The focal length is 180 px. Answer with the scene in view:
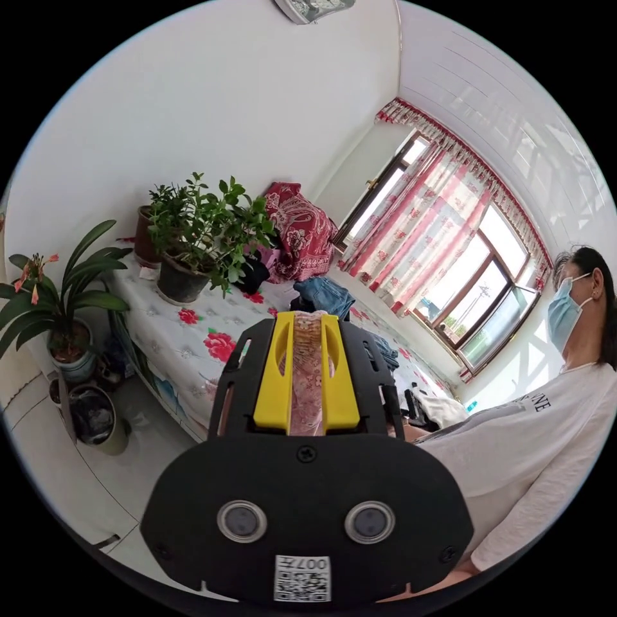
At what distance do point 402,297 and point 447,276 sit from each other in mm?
802

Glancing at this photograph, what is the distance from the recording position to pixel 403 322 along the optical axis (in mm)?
2132

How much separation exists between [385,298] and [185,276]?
6.686 ft

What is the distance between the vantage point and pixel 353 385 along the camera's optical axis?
74 millimetres

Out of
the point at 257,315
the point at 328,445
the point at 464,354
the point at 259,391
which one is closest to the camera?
the point at 328,445

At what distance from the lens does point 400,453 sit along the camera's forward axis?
0.044 meters

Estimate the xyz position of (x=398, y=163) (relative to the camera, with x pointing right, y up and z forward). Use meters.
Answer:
(1.081, 1.841, 1.607)

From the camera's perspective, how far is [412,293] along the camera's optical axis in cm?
196.9

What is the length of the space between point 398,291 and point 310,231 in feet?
4.465

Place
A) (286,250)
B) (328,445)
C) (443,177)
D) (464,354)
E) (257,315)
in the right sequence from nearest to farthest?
(328,445) < (257,315) < (286,250) < (443,177) < (464,354)

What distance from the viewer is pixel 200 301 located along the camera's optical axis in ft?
2.039

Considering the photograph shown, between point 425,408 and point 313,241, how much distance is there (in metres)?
1.456

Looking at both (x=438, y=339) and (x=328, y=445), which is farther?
(x=438, y=339)

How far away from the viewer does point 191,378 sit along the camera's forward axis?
42.0 centimetres

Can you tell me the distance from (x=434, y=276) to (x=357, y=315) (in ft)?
3.751

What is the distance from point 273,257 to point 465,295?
2.639 m

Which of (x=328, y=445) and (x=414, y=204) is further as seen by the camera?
(x=414, y=204)

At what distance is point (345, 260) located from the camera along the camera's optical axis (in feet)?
6.604

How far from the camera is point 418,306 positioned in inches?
87.81

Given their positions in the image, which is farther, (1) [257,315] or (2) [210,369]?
(1) [257,315]

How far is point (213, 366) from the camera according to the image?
46.0 centimetres

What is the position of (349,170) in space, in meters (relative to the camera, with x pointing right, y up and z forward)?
(0.474, 1.736, 1.770)

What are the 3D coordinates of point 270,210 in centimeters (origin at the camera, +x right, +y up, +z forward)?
(-28.3, 72.7, 114.3)
